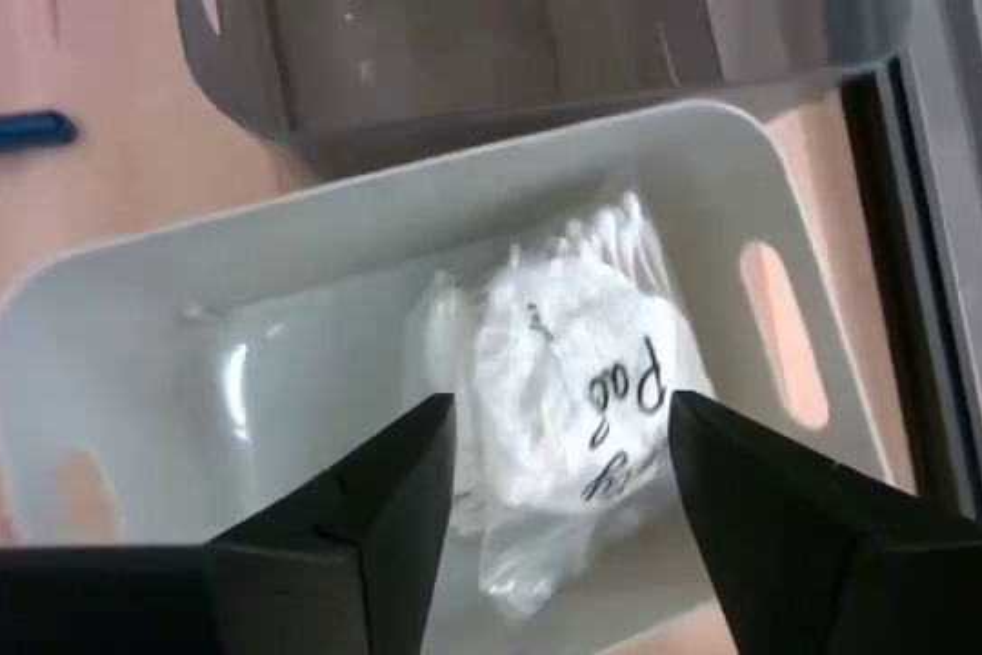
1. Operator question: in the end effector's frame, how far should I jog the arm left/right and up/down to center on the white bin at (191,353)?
The gripper should go 12.2 cm left and 2.4 cm down.
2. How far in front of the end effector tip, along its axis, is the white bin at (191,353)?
8.8 cm more.
